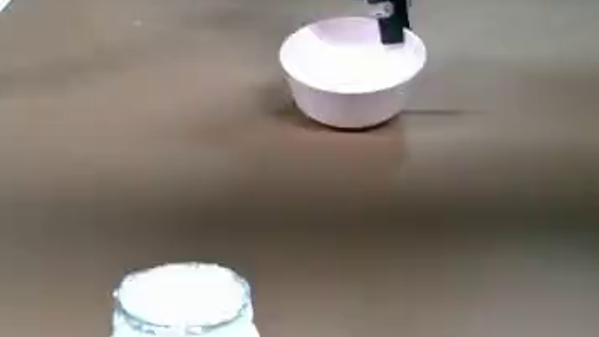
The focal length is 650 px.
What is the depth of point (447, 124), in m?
0.554
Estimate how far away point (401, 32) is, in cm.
55.4
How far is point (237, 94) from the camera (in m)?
0.603
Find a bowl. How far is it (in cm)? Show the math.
Position in the image: (349, 81)
Endpoints: (284, 72), (418, 72)
Size in pixels = 418 - 284 = 134 px
Real size ≈ 10.8 cm
Distance from the camera = focal length * real size / size in pixels = 650 * 10.8 / 134 = 52.4 cm
